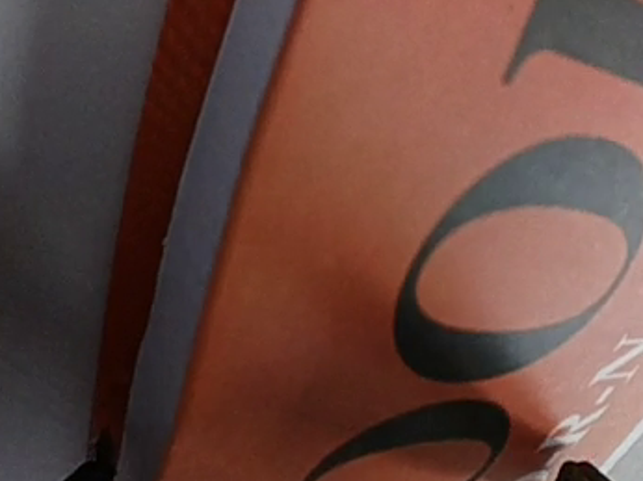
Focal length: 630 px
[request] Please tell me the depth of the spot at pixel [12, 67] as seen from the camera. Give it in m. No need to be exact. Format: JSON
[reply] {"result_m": 0.07}
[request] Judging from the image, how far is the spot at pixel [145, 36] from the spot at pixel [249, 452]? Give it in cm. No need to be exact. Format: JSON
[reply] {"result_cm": 5}
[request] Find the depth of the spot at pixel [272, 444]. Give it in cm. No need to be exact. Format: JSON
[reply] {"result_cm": 7}
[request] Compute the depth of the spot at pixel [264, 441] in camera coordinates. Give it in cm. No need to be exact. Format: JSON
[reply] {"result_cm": 7}
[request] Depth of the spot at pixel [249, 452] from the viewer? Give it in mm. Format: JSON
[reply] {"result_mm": 71}
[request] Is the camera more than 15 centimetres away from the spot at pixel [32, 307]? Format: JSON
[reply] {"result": false}
